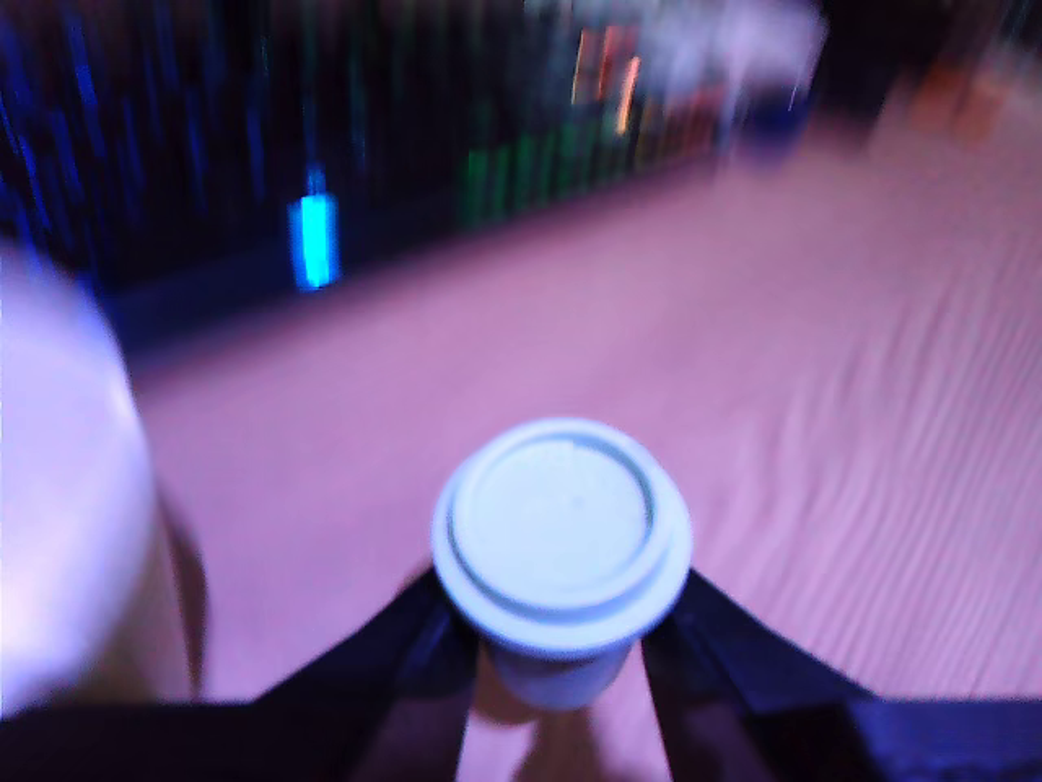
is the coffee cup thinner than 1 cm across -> no
